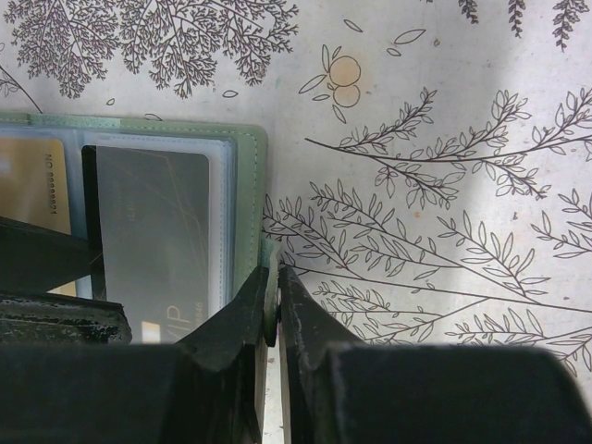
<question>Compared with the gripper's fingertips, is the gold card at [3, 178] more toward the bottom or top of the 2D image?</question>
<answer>top</answer>
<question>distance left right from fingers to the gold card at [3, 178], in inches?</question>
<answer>4.4 to the left</answer>
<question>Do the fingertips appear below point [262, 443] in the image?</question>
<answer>no</answer>
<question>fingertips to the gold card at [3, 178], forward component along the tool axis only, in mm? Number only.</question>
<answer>37</answer>
